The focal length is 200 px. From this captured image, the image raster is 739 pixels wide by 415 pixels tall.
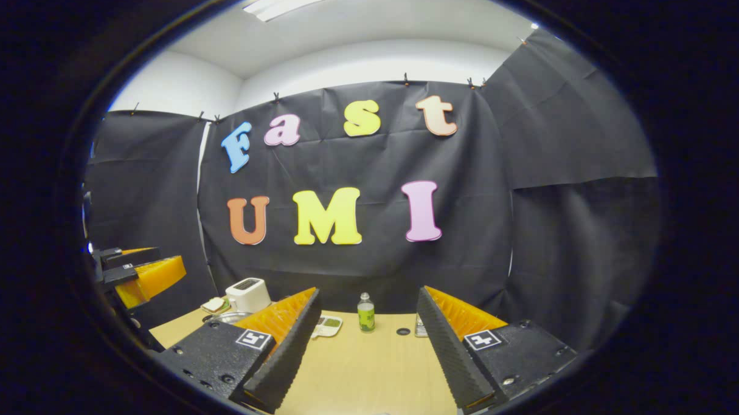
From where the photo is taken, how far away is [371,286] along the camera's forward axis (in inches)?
34.85

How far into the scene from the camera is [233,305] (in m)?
0.592

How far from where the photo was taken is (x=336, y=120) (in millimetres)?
986

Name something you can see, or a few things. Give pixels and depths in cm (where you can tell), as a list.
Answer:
- small dark disc (404, 331): 60.2 cm
- green bottle (365, 313): 60.2 cm
- white appliance (248, 293): 66.4 cm
- wooden table (367, 369)

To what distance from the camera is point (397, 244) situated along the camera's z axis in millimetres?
884

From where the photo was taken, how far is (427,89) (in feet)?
3.010

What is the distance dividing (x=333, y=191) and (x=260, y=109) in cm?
89.2

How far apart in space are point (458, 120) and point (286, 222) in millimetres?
1096

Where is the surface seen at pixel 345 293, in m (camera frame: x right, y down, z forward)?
(-0.121, 0.495, 0.896)

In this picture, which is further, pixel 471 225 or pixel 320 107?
pixel 320 107

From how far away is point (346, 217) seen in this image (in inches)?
37.09

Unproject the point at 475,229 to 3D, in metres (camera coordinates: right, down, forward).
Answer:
(0.497, 0.112, 0.817)

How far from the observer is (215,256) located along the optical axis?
94.8 centimetres

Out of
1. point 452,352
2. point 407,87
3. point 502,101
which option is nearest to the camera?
point 452,352

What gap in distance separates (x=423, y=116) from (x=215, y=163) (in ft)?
4.496

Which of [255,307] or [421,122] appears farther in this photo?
[421,122]

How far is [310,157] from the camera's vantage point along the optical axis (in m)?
0.990

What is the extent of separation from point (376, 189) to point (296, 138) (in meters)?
0.571
